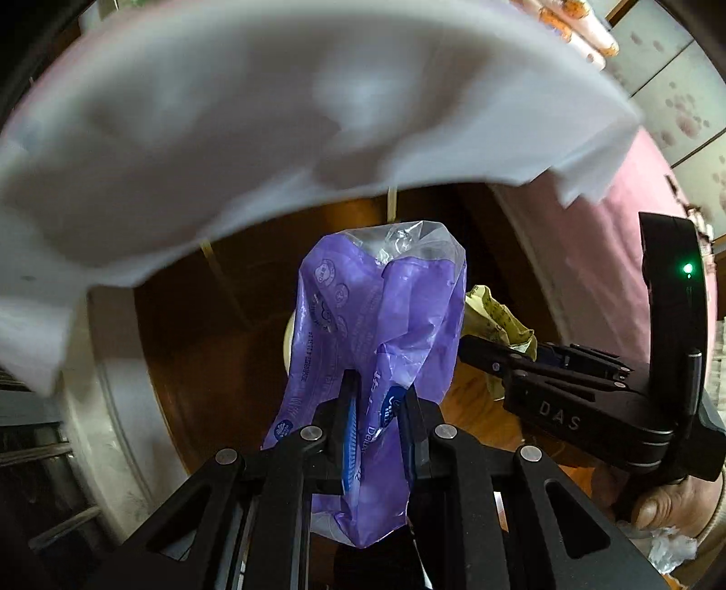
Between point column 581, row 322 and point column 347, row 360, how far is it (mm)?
574 millimetres

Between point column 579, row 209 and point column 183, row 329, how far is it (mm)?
972 millimetres

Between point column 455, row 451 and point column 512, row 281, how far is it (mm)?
739 millimetres

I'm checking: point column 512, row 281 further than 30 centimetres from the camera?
yes

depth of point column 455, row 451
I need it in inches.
2.6 inches

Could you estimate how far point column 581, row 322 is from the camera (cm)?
47.5 centimetres

